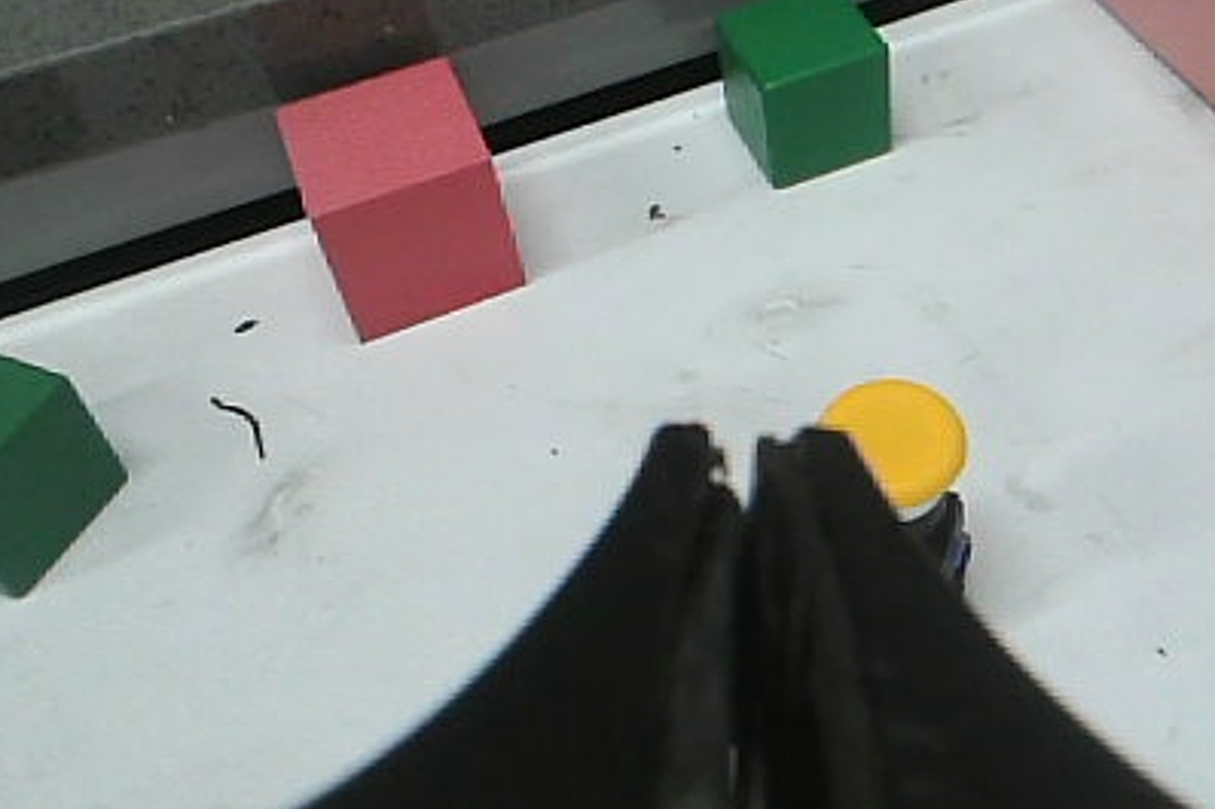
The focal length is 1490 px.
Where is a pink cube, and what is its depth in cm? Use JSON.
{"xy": [389, 154], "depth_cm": 48.2}
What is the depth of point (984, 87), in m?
0.57
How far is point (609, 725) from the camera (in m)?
0.07
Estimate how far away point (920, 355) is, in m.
0.48
